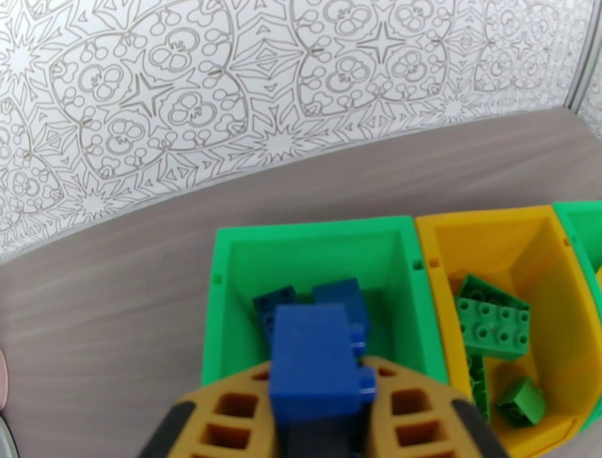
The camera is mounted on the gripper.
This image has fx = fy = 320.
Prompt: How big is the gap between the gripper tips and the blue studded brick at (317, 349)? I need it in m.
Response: 0.029

